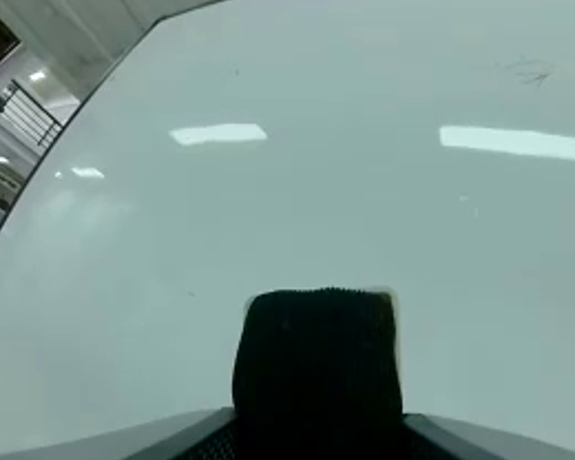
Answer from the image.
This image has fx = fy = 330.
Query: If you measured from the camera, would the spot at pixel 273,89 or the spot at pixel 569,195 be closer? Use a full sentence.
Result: The spot at pixel 273,89 and the spot at pixel 569,195 differ in depth, and the closer of them is the spot at pixel 569,195.
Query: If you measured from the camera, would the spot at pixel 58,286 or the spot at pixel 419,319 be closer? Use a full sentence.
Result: The spot at pixel 58,286 and the spot at pixel 419,319 differ in depth, and the closer of them is the spot at pixel 419,319.
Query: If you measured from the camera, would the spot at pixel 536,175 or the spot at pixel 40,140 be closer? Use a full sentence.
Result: The spot at pixel 536,175 and the spot at pixel 40,140 differ in depth, and the closer of them is the spot at pixel 536,175.
